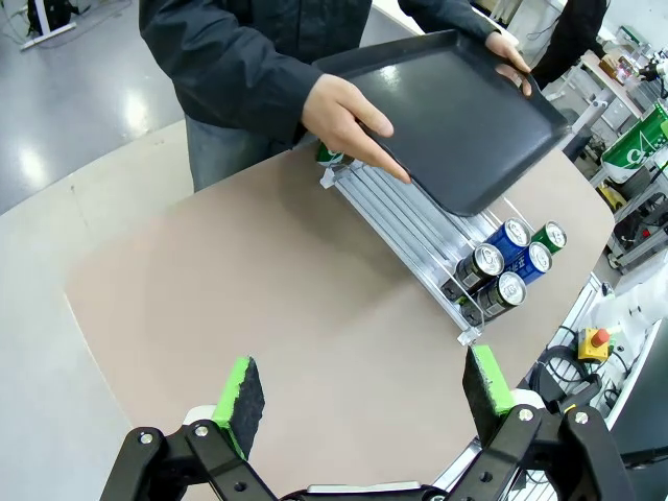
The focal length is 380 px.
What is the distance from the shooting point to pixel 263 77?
1.363ft

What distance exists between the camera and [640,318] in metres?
0.709

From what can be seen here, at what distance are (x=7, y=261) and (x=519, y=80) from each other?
194.1cm

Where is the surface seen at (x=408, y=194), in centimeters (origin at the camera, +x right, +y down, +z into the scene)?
(14.2, -11.4, 70.1)

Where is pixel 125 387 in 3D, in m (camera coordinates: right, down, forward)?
(-0.288, 0.184, 0.448)

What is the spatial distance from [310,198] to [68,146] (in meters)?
1.677

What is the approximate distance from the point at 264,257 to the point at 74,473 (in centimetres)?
121.0

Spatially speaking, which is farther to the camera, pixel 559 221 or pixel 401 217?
pixel 559 221

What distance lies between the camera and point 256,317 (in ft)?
1.766

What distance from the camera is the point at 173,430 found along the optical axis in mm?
440

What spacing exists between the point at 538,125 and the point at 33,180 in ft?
6.711

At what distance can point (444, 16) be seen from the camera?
60.9 centimetres

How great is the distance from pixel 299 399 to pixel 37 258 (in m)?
1.481

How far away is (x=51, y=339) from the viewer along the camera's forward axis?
116.7 cm

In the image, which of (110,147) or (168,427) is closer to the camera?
(168,427)

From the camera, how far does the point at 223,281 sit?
55.1 cm

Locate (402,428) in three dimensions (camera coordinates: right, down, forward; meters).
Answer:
(0.101, 0.254, 0.510)

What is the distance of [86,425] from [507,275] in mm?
1410

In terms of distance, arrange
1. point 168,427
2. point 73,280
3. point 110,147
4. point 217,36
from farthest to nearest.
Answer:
point 110,147, point 73,280, point 168,427, point 217,36

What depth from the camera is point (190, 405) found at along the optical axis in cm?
46.1

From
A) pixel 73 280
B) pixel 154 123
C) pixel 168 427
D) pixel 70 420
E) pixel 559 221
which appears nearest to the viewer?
pixel 168 427

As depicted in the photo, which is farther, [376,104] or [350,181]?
[350,181]

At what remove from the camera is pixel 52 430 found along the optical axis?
1017 millimetres
